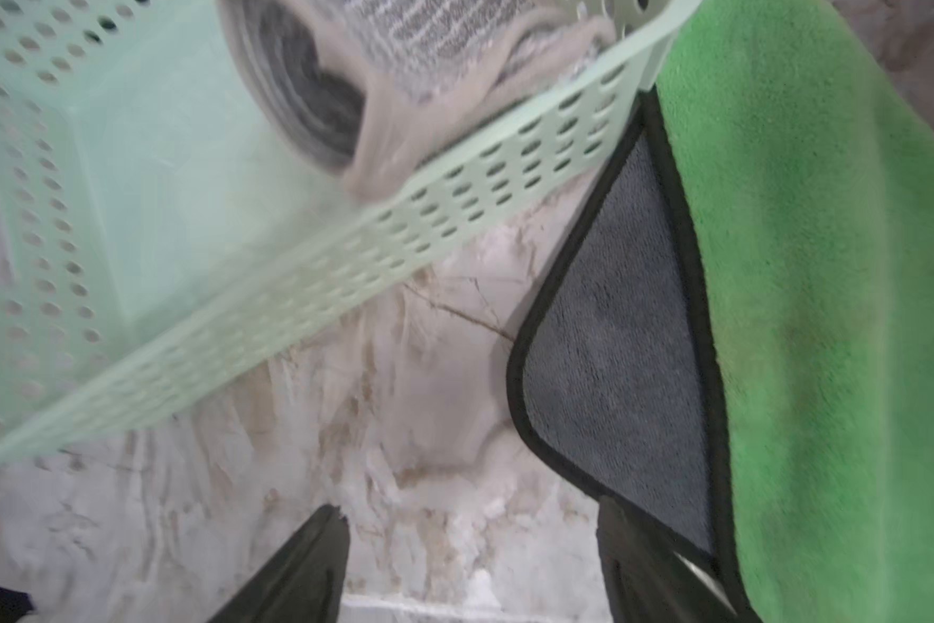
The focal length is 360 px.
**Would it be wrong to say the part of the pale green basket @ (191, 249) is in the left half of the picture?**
no

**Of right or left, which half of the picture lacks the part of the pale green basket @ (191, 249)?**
right

